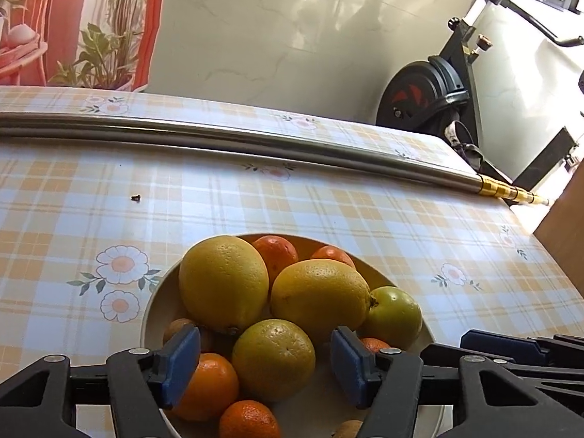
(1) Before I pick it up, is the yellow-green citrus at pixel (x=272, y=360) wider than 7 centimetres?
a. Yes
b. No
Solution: b. No
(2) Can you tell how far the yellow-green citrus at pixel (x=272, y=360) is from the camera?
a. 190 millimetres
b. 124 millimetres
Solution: a. 190 millimetres
